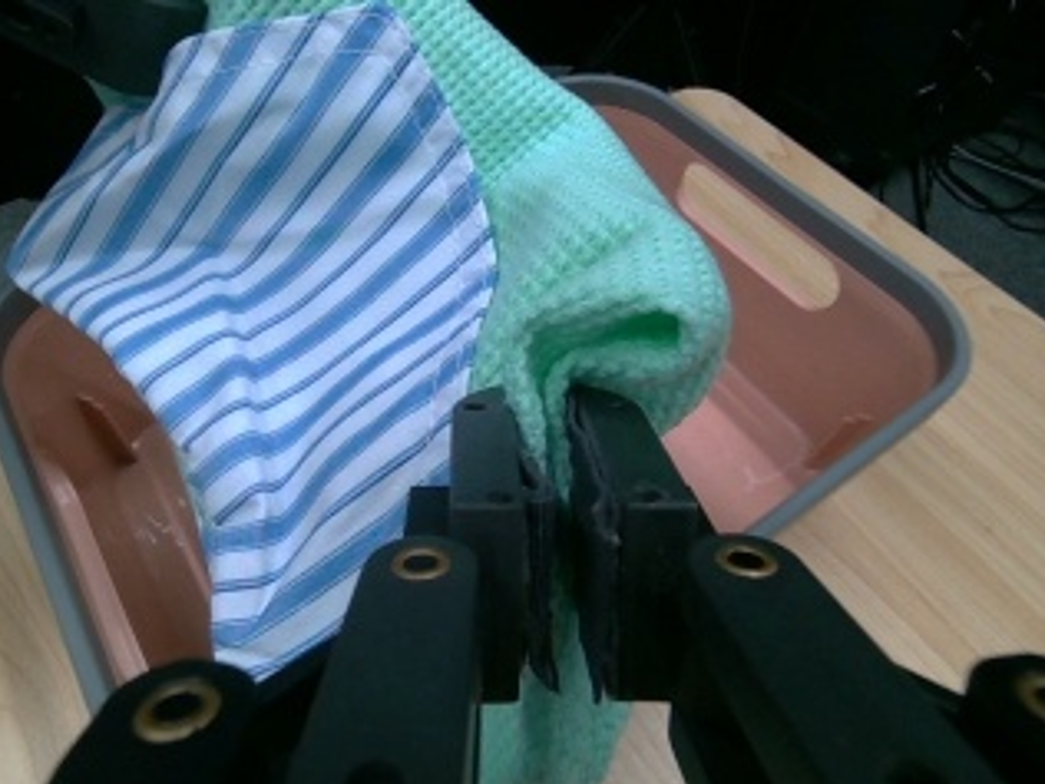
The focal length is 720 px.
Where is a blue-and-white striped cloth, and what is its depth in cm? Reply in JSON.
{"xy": [256, 239], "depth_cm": 13.3}
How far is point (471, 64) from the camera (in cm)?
11.9
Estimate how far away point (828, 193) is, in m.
0.410
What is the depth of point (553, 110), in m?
0.115
